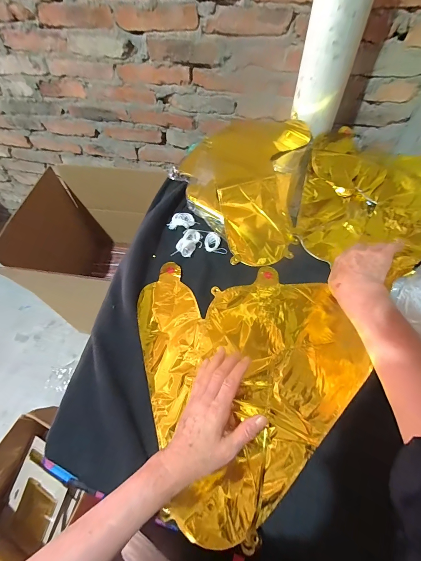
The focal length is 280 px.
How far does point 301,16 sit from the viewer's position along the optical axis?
0.615 metres

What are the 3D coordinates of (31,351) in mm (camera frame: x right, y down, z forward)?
(-760, 304, 1185)

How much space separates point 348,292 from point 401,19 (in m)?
0.637

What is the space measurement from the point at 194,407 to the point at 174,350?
4.17 inches

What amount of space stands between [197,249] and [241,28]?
549mm

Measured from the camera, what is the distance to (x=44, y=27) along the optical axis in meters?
0.744

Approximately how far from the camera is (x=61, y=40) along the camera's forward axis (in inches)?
30.27

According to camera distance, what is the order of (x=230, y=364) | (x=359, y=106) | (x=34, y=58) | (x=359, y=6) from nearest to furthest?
(x=230, y=364)
(x=359, y=6)
(x=359, y=106)
(x=34, y=58)

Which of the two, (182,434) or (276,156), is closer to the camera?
(182,434)

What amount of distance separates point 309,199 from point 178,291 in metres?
0.343

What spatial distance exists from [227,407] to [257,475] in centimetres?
10.4

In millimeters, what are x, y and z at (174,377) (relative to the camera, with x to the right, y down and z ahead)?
(-58, 155, 443)

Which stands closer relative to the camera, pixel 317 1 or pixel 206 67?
pixel 317 1

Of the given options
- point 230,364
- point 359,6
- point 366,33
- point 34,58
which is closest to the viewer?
point 230,364

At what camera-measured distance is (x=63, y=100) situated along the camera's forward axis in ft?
3.003

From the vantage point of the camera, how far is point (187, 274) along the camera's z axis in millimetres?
536

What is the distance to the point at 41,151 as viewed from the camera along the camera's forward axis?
1.125 m

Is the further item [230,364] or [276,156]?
[276,156]

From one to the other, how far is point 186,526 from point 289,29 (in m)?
0.946

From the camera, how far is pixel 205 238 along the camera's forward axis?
57.4 centimetres

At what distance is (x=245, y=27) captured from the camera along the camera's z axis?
0.652m

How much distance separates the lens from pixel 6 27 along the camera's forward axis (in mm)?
758

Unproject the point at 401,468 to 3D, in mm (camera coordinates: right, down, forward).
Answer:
(184, 181, 268)
